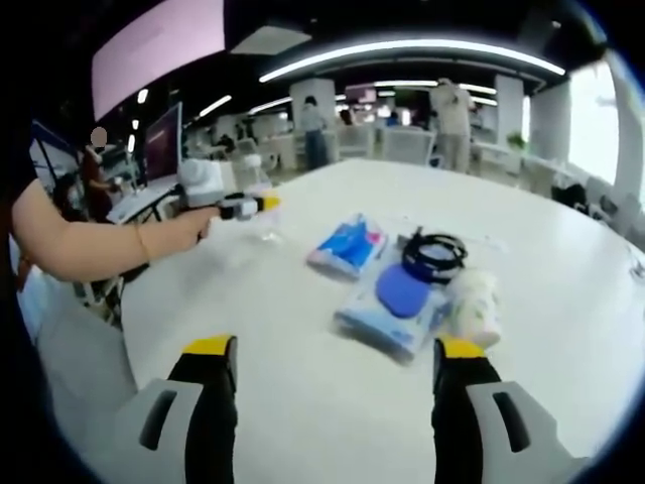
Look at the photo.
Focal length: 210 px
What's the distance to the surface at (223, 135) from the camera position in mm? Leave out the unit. 4442
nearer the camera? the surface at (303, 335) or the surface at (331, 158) surface at (303, 335)
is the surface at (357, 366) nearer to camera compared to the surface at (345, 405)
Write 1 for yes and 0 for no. 0
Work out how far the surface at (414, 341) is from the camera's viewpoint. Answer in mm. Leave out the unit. 202
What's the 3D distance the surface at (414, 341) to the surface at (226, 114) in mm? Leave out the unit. 6107
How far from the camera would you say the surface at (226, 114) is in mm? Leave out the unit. 4286
